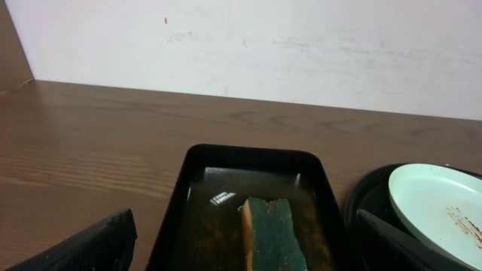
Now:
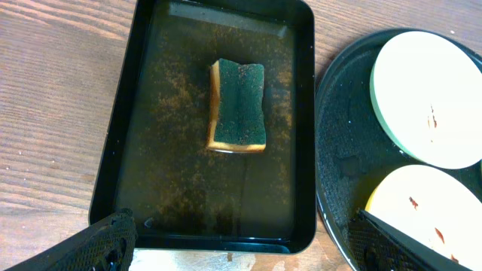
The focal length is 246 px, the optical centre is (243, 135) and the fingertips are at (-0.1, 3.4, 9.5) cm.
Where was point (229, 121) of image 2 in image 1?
[265, 250]
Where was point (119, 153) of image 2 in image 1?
out of view
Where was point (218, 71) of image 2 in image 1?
[248, 206]
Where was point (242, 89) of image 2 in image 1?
[273, 221]
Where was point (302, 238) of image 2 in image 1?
out of view
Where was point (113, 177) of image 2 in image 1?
out of view
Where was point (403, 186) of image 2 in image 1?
out of view
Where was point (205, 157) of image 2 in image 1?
out of view
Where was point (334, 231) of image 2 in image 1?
out of view
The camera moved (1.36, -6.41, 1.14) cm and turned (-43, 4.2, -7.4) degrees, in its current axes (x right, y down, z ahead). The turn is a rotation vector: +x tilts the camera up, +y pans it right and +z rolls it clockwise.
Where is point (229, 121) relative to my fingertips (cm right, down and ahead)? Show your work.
In image 1: (265, 250)
Lens distortion: small
Corrected for the turn = (265, 250) rotated by (43, -4.2, 7.4) degrees = (243, 56)
Disparity in y = 56 - 121 = -65 px
Pixels from centre = 56 - 135 = -79 px
Depth = (focal length * move down - pixels from centre * move ahead) / disparity = (246 * (-6.41) - (-79) * 1.14) / (-65) = (-1576.86 - (-90.06)) / (-65) = -1486.8 / (-65) = 22.9 cm
Right of the camera = (x - centre x) * depth / focal length = (229 - 243) * 22.9 / 246 = -1.3 cm
Down from the camera = (y - centre y) * depth / focal length = (121 - 135) * 22.9 / 246 = -1.3 cm
From the fingertips = (right, down, depth) - fingertips = (-1.3, -1.3, 22.9) - (-0.1, 3.4, 9.5) = (-1.2, -4.7, 13.4) cm
If I closed now, would that point be between the fingertips? no
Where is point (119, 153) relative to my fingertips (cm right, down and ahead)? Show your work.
In image 1: out of view, so can't triangulate
Estimated depth: about 22.2 cm
Right of the camera = (x - centre x) * depth / focal length = (119 - 243) * 22.2 / 246 = -11.2 cm
Down from the camera = (y - centre y) * depth / focal length = (153 - 135) * 22.2 / 246 = 1.6 cm
From the fingertips = (right, down, depth) - fingertips = (-11.2, 1.6, 22.2) - (-0.1, 3.4, 9.5) = (-11.1, -1.8, 12.7) cm
If I closed now, would that point be between the fingertips? no
